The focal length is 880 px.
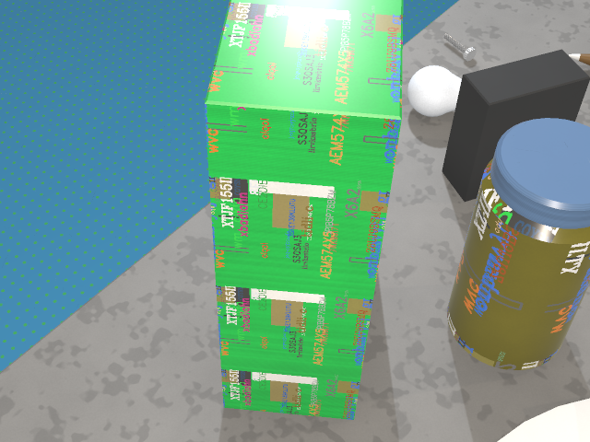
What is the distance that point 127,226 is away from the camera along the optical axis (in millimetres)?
1425

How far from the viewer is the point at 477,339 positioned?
43.4 centimetres

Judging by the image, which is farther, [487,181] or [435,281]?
[435,281]

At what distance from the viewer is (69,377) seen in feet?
1.435

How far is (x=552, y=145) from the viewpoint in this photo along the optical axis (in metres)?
0.378

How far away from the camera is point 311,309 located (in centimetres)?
36.1

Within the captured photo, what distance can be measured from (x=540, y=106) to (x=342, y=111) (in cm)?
24.0

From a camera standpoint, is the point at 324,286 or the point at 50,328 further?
the point at 50,328

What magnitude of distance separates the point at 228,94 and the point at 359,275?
97 mm

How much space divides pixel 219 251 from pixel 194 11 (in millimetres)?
1565

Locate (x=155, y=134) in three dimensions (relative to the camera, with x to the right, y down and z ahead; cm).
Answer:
(-25.1, -15.5, 157.2)

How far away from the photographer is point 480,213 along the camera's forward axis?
391 mm

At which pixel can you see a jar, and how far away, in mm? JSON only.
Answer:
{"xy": [525, 247], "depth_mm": 375}

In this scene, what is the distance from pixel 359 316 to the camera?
0.362 m

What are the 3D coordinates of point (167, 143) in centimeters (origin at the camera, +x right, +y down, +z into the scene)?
(-22.7, -13.9, 155.8)

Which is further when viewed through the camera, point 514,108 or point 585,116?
point 585,116

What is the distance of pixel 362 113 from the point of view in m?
0.281

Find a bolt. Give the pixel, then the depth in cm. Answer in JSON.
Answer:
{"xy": [467, 52], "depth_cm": 61.0}

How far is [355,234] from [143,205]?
116.5 cm
